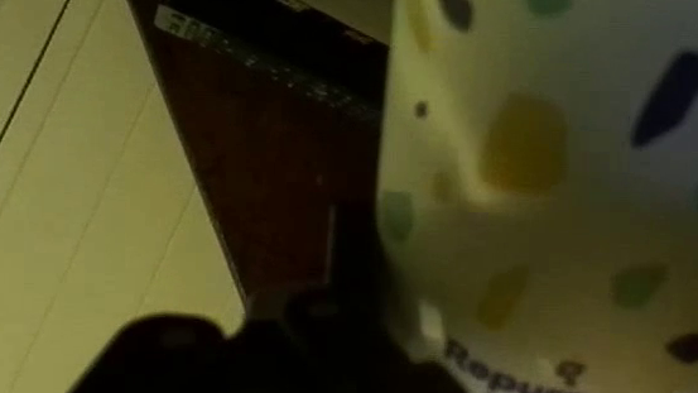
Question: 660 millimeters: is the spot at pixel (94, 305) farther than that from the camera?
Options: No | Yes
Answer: Yes

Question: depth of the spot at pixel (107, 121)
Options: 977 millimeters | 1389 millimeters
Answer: 977 millimeters

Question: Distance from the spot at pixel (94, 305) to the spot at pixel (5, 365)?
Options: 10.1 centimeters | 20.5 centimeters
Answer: 10.1 centimeters

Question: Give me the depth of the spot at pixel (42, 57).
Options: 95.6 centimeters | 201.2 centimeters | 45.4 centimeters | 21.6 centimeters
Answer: 95.6 centimeters

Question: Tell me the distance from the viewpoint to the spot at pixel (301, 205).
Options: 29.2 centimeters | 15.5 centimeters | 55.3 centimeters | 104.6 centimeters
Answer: 55.3 centimeters

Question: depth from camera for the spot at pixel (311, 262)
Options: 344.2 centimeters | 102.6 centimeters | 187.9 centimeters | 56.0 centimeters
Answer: 56.0 centimeters

